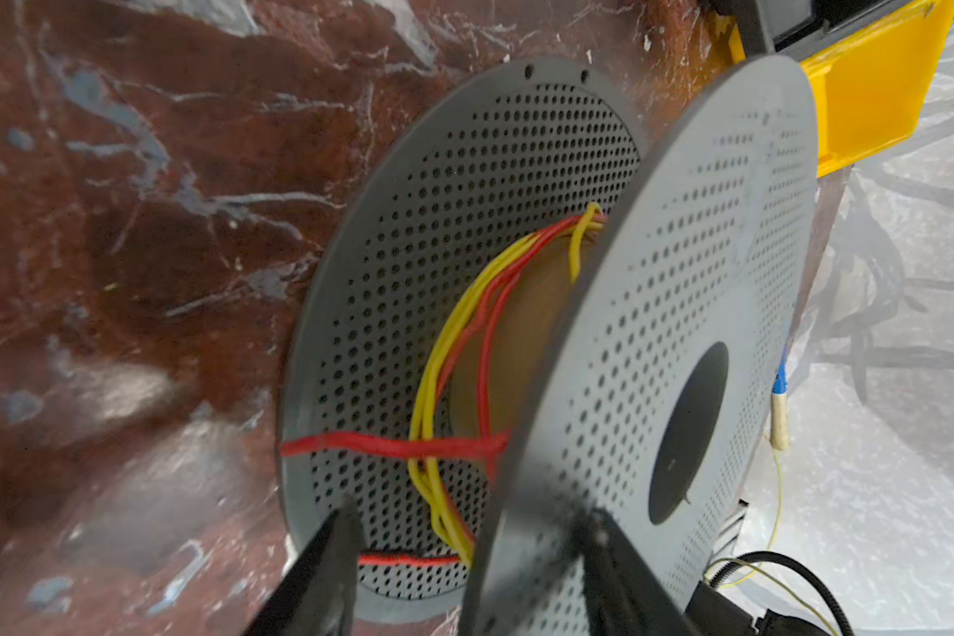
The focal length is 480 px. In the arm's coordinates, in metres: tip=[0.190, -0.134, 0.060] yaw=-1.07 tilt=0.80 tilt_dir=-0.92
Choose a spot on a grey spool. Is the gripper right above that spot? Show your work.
Grey spool: pixel (527, 146)
Where the gripper would land: (465, 540)
Offset right in the image ≈ 0.076 m
Offset up in the image ≈ 0.058 m
Image right, in the arm's axes = (cos(yaw), sin(yaw)) = (cos(-1.07), sin(-1.07)) = (0.480, -0.877)
Image up, in the arm's axes = (-sin(yaw), cos(yaw)) = (0.877, 0.480)
Move = offset right × image right + offset up × image up = 0.076 × (0.480, -0.877) + 0.058 × (0.877, 0.480) = (0.087, -0.039) m
New position = tip + move = (0.190, -0.134) + (0.087, -0.039) = (0.277, -0.173) m
Distance to move = √(0.087² + (-0.039)²) = 0.095 m
Lined up (within 0.02 m)? 0.095 ≥ 0.02, so no
